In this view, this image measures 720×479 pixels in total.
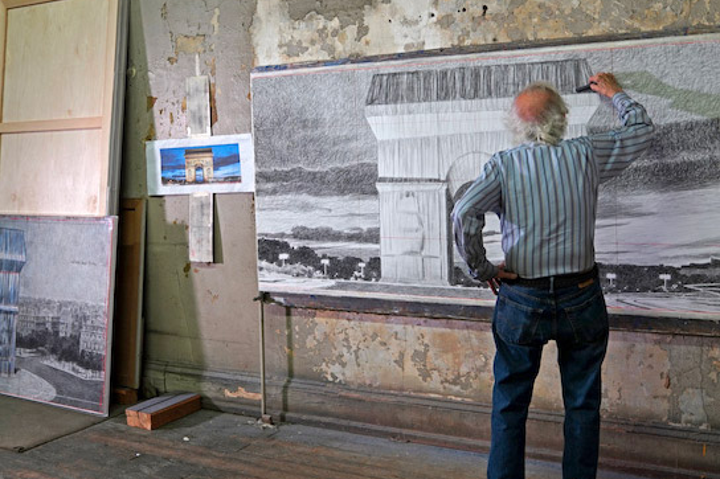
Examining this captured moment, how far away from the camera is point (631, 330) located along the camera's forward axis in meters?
3.10

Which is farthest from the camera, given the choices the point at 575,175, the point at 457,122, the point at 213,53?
the point at 213,53

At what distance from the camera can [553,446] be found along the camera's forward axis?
10.7ft

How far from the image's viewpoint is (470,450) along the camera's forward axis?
11.2ft

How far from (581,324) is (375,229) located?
1.23 metres

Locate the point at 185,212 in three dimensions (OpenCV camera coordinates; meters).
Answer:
(-0.94, -0.15, 4.18)

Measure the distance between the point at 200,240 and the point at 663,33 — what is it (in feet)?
8.03

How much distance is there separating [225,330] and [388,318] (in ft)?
3.21

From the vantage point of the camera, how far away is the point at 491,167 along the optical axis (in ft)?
8.61

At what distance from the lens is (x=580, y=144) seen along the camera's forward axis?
2.62 metres

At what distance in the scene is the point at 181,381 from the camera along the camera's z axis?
4210mm

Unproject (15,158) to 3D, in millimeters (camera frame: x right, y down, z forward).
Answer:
(-2041, -481, 4599)

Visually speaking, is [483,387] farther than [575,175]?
Yes

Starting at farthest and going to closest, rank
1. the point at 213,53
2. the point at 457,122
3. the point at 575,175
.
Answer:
the point at 213,53 → the point at 457,122 → the point at 575,175

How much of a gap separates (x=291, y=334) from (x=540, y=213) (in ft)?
5.64

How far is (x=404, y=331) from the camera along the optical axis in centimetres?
359

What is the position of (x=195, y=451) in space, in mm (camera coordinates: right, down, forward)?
(-757, 975, 3524)

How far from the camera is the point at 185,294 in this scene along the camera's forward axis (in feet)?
13.8

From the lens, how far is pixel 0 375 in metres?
4.48

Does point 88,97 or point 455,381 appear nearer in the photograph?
point 455,381

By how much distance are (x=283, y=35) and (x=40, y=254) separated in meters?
1.91

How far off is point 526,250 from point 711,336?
3.15 feet

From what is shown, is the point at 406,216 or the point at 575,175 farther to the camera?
the point at 406,216
